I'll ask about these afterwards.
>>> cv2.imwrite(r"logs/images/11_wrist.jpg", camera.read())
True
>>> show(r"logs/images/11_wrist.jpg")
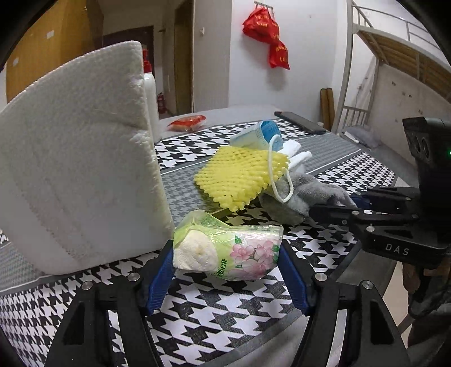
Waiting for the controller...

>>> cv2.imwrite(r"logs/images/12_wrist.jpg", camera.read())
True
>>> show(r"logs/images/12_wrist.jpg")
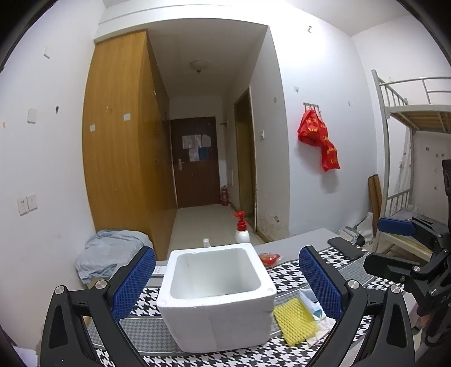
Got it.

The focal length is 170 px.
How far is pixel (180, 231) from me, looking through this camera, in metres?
The camera is 2.723 m from pixel (180, 231).
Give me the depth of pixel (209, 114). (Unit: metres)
That's 3.682 m.
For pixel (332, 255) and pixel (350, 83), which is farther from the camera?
Pixel (350, 83), it's more distant.
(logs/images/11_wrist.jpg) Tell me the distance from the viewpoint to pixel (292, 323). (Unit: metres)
Close to 0.102 m.
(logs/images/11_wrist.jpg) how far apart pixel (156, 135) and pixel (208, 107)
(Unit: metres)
Around 1.508 m.
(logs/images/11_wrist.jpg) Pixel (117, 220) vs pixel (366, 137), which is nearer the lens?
Going with pixel (117, 220).
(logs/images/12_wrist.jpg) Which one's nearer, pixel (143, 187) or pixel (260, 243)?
Pixel (143, 187) is nearer.
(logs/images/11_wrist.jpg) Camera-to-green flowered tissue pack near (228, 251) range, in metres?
0.106 m, roughly.
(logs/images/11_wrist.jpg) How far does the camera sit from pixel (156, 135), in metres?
I'd estimate 0.313 m.
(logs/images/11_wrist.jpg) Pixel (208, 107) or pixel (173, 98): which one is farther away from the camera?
Pixel (173, 98) is further away.
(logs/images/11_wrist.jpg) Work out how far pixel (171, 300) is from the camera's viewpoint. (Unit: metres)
Approximately 0.116 m.
